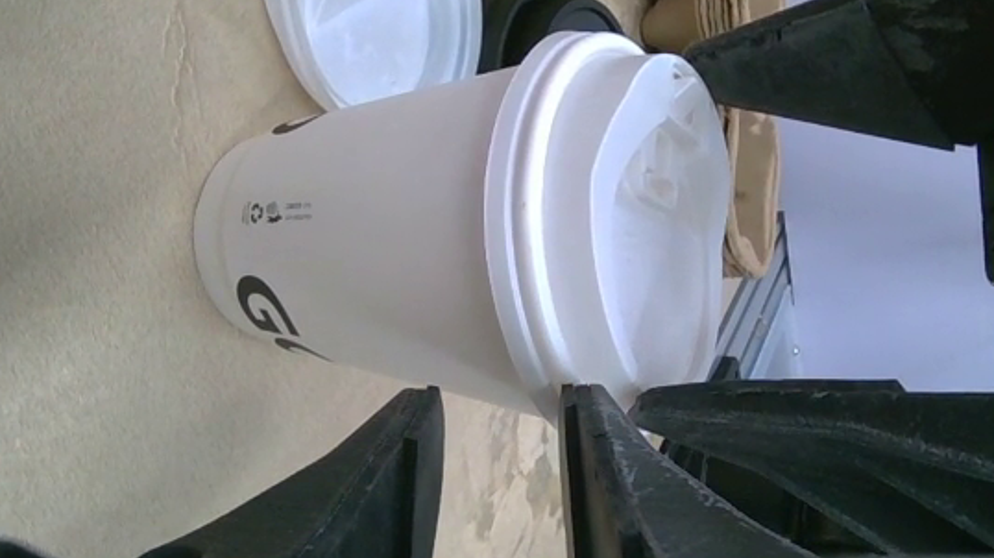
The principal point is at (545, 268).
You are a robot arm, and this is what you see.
- Along the camera's axes (x right, y down, z forward), how many cm is the white-lidded paper cup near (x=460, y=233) from the gripper's fingertips in x, in y, and in z? Make each value positive if it lies on that axis's positive side of the fingertips.
= (-0.9, -3.2, 0.4)
